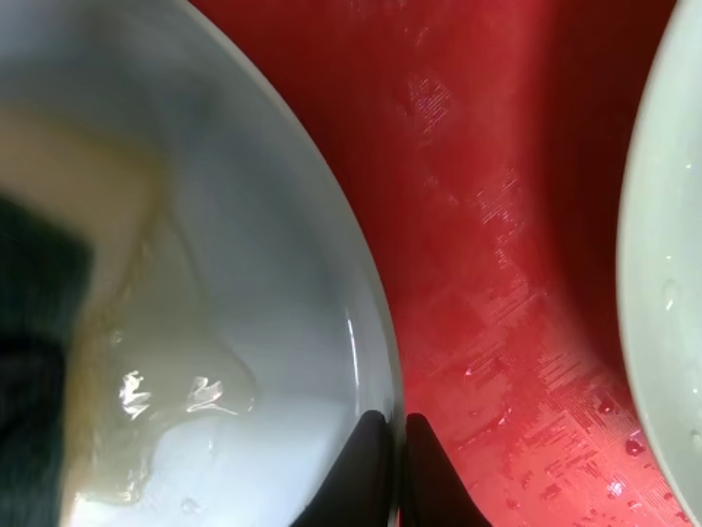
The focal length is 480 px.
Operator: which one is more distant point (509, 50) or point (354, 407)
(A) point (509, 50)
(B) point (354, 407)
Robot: B
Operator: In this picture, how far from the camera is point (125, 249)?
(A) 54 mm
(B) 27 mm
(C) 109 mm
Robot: C
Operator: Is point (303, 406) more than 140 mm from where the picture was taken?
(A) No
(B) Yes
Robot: A
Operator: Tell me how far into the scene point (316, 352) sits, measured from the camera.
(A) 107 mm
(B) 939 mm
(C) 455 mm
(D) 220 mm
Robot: A
